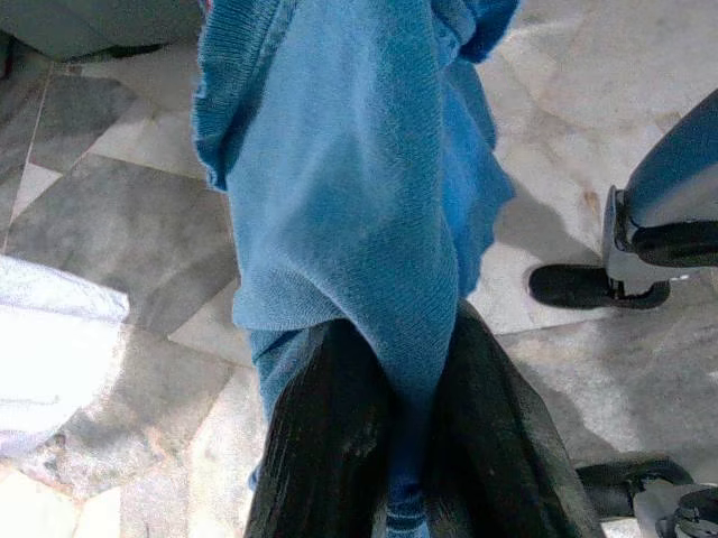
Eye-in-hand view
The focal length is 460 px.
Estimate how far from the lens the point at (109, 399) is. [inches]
31.4 in

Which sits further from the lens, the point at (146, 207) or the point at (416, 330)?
The point at (146, 207)

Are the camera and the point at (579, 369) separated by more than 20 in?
Yes

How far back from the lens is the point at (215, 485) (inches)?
28.8 in

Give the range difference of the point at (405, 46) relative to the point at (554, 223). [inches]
-25.9 in

